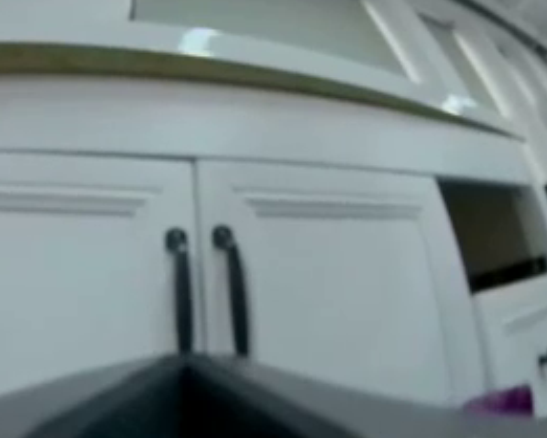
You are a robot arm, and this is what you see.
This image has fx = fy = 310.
Work out how far the surface at <296, 63> is from the camera's viewpoint. Measure in cm.
Answer: 33.0 cm.
what is distance between the surface at <160, 269> and the surface at <193, 160>
Measure in cm.
Answer: 10.1 cm.
dist the surface at <296, 63> to the surface at <374, 84>? Measure in cm.
Answer: 11.1 cm.
Given 40 cm, is the surface at <193, 160> nearer the camera than that?
Answer: Yes.
